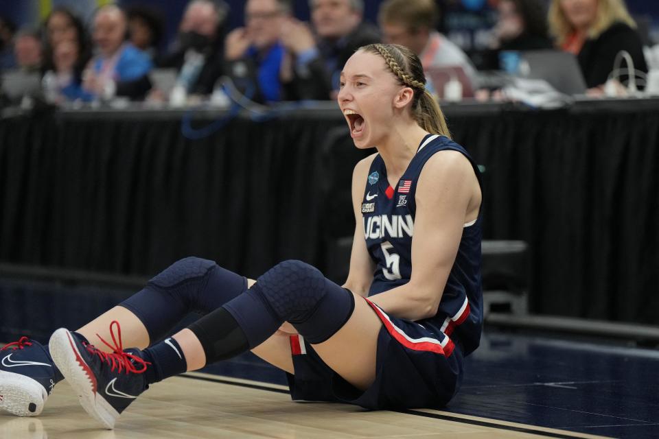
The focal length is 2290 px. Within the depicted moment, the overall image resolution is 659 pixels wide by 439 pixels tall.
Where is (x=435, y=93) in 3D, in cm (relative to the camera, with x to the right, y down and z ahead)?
(50, -59, 1080)

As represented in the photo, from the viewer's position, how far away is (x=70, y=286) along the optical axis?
13.0 m

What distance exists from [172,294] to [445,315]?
2.28ft

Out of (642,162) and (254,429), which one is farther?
(642,162)

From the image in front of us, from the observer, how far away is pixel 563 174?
9.38 m

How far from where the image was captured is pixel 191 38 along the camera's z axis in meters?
15.1

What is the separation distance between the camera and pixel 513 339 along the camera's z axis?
9.07 m

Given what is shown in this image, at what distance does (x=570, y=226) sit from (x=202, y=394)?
135 inches

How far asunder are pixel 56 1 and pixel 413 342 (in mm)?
19120

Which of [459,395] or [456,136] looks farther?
[456,136]

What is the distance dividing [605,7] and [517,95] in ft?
3.51

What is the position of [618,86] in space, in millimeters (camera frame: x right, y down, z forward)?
(1205, -555, 9578)

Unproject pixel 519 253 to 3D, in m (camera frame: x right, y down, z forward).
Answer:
(0.77, 0.14, 9.31)

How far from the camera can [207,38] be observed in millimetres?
14859

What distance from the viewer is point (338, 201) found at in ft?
32.9

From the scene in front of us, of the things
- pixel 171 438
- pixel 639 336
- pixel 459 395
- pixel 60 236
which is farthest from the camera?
pixel 60 236

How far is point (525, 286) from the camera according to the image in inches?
375

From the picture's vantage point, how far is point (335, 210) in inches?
395

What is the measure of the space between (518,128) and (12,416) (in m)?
4.69

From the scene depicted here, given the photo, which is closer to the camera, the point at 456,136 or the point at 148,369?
the point at 148,369

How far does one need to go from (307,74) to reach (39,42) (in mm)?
7365

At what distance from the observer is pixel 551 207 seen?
9.49 meters

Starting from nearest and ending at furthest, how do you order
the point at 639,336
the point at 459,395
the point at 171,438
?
the point at 171,438 → the point at 459,395 → the point at 639,336
